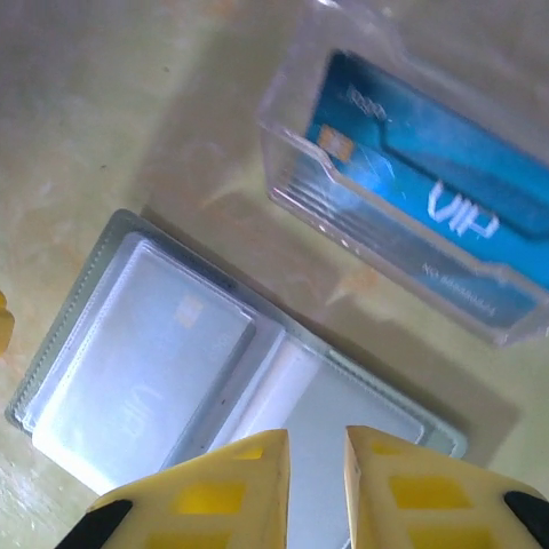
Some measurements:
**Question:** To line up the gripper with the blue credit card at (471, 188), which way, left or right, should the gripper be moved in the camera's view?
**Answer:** right

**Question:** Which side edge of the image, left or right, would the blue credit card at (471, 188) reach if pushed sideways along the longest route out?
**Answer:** left

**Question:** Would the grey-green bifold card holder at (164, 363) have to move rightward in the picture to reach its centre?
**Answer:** yes

